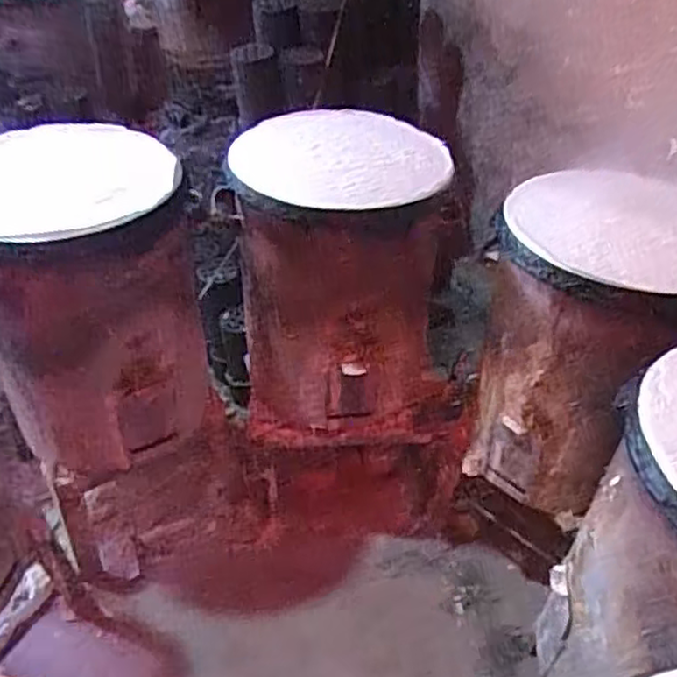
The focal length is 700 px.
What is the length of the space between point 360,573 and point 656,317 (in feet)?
2.782

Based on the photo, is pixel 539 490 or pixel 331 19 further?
pixel 331 19

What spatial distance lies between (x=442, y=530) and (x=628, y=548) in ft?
2.621

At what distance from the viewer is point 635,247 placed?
101.0 cm

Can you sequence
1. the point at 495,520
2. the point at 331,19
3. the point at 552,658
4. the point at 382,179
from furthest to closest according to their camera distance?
the point at 331,19 → the point at 495,520 → the point at 382,179 → the point at 552,658

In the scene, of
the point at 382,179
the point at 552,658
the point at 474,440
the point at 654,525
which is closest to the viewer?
the point at 654,525

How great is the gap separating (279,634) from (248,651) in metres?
0.068

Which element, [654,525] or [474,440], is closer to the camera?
[654,525]

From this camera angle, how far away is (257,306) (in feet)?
4.528

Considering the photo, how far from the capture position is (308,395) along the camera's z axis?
1.338 meters

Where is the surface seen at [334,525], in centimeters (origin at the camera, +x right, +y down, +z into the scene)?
(-0.9, 42.1, 156.7)

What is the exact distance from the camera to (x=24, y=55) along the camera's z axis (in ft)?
6.013

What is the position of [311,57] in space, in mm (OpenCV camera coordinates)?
(-78, -819, 2047)

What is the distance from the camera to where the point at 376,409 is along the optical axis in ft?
4.387

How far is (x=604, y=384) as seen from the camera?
105.5 centimetres

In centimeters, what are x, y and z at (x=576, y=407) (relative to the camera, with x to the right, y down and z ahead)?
(38.1, 11.1, 110.1)

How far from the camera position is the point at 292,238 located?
3.987ft

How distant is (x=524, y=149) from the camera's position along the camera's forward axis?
1.799 m

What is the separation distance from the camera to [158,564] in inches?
58.95

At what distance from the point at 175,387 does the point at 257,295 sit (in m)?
0.247

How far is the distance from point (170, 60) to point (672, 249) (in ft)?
5.668

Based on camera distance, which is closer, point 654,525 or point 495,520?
point 654,525

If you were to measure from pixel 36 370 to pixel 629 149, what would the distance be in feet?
4.462
